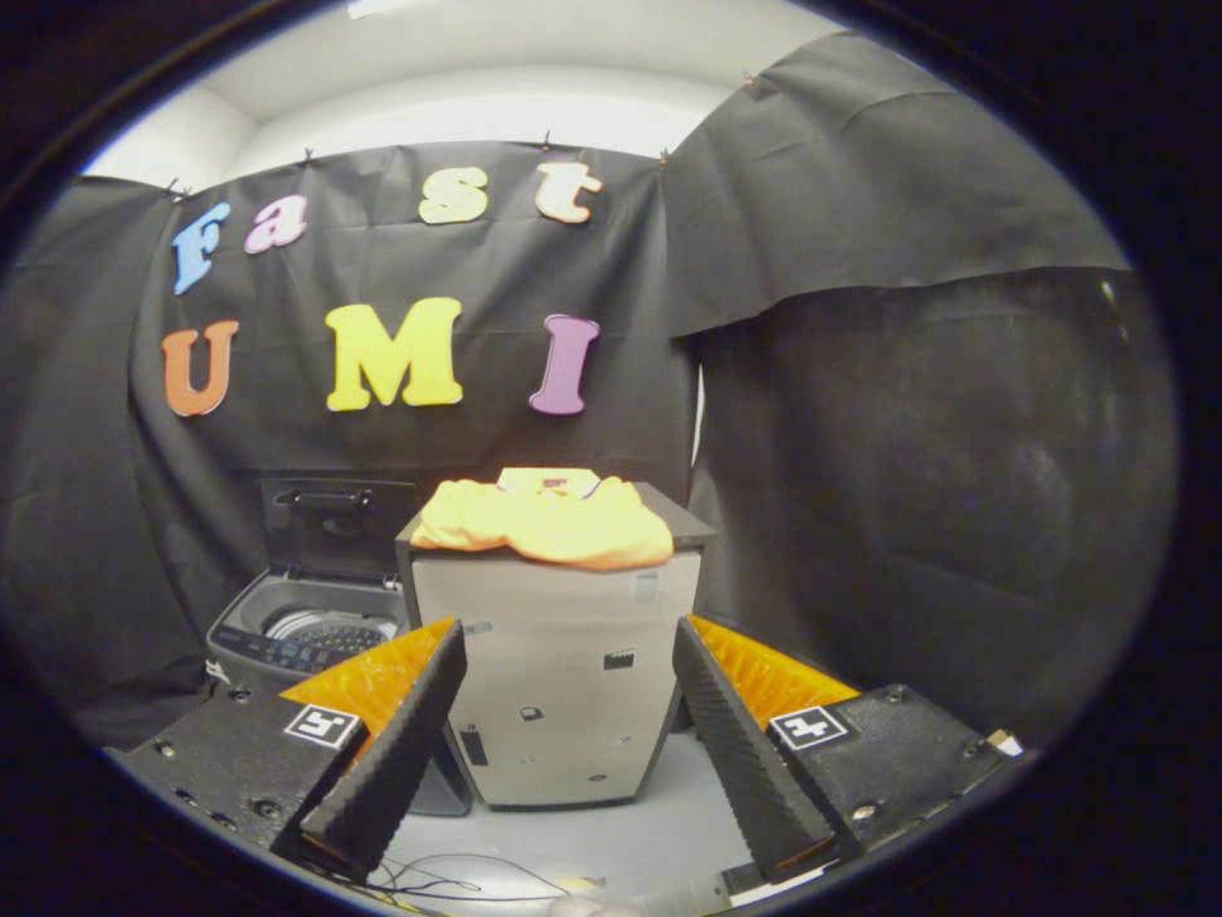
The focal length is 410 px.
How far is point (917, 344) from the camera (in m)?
0.385
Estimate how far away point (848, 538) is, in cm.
55.5
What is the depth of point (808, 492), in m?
0.649
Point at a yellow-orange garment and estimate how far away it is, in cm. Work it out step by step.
Pixel: (597, 533)
Opposite edges: (420, 524), (665, 524)
Size in pixels = 665 - 420 = 245 px
Physical size ~ 27.5 cm
Distance = focal length * physical size / size in pixels = 410 * 27.5 / 245 = 46.0 cm
